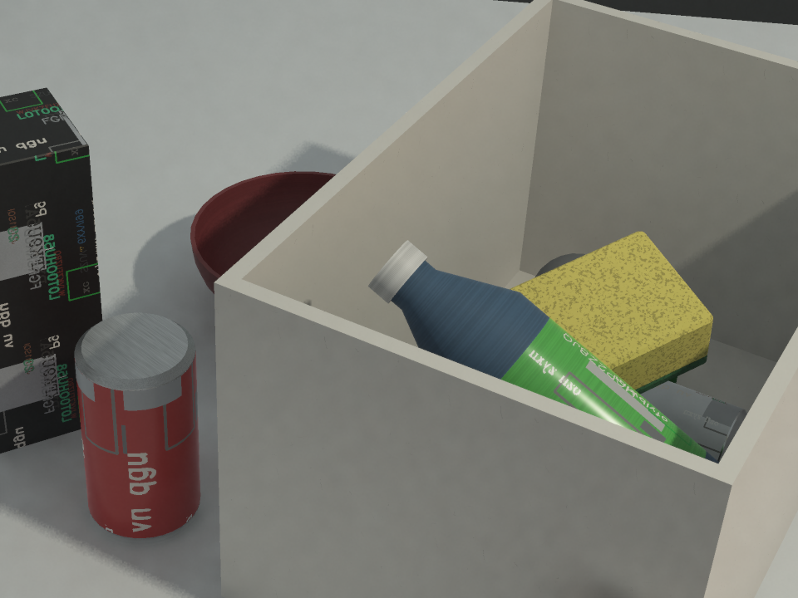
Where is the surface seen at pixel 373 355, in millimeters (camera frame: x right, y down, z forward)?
(-12, 26, 718)

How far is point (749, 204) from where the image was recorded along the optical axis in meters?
1.014

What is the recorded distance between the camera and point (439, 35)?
4.684ft

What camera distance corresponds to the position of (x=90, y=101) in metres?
1.301

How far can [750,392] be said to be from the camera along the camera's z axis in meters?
1.041

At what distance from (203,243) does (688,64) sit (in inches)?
13.75

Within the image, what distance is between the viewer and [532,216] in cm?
110.6

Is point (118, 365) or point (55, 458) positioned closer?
point (118, 365)

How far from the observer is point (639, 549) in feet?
2.293

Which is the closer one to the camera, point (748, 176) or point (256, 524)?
point (256, 524)

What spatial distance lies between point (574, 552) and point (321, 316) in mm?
160

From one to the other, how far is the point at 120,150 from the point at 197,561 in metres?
0.450

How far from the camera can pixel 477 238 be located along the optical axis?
1033 mm

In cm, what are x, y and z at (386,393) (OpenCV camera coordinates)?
(-0.6, 4.4, 72.7)

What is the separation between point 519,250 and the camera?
112.1cm

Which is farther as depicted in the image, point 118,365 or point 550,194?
point 550,194

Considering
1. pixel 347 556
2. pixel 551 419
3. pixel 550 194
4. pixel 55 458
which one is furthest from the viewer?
pixel 550 194

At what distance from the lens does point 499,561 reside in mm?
749

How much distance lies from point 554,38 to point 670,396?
0.815 feet

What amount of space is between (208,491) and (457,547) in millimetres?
235

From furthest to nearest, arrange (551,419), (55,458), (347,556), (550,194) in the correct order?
(550,194), (55,458), (347,556), (551,419)

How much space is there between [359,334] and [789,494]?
30.1 cm

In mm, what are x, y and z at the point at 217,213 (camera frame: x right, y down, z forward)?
(-128, -60, 1100)
